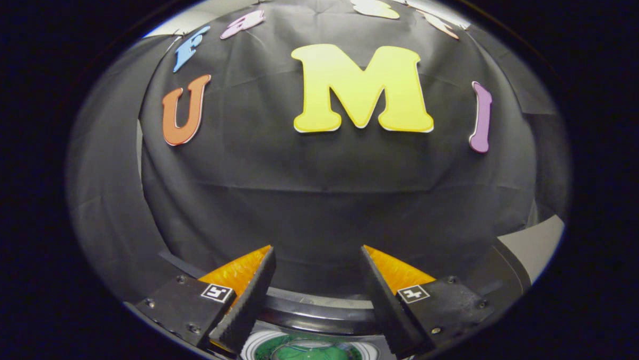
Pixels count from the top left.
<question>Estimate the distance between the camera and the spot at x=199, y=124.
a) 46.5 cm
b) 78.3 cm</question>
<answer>a) 46.5 cm</answer>
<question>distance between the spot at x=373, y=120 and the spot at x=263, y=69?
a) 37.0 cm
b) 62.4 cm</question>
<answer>a) 37.0 cm</answer>
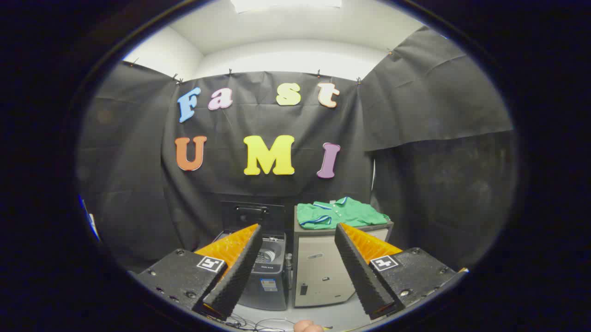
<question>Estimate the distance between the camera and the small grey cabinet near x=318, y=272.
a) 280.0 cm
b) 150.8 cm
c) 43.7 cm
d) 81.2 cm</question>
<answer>c) 43.7 cm</answer>
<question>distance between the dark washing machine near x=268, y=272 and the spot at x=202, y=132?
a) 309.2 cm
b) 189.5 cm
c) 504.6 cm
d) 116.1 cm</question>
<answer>d) 116.1 cm</answer>
